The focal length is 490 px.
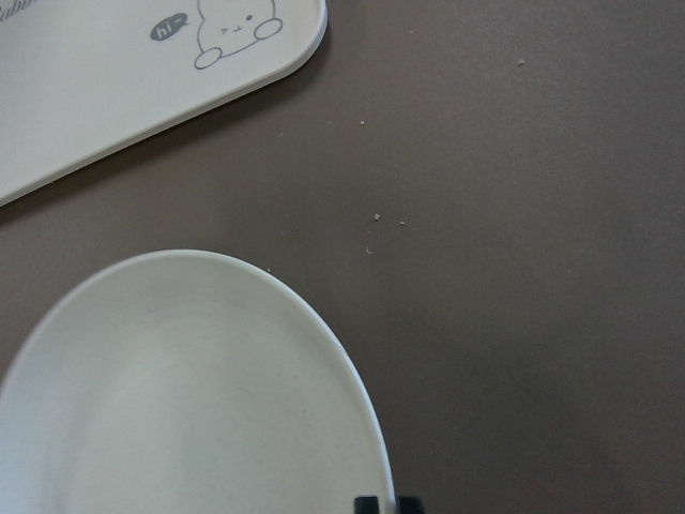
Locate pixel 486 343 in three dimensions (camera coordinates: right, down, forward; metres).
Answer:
(0.060, 0.037, 0.207)

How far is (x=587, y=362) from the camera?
0.193 m

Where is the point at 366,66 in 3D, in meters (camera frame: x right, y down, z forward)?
(0.012, -0.099, 0.260)

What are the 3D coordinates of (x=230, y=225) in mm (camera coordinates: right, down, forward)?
(-61, -16, 265)

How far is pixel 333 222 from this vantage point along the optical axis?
0.804 ft

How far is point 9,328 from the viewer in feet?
0.990

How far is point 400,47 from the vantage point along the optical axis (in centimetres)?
25.6

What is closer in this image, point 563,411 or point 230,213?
point 563,411

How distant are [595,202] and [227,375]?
6.73 inches

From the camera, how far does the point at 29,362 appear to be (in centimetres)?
21.0

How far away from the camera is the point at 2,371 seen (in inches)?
11.64

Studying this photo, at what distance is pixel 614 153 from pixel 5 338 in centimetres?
34.6

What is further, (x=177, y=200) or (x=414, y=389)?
(x=177, y=200)

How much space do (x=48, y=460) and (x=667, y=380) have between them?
0.848 ft

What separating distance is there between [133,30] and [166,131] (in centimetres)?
8.8

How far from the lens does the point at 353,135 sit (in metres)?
0.253

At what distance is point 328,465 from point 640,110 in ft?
0.638

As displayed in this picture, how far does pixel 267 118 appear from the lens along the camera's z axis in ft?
0.899

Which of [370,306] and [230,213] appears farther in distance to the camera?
[230,213]

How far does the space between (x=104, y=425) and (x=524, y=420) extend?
182 mm

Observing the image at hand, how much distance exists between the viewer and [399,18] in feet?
0.854

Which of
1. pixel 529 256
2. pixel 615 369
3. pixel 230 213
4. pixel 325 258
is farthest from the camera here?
pixel 230 213

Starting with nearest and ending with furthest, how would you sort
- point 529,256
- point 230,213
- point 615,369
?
point 615,369
point 529,256
point 230,213
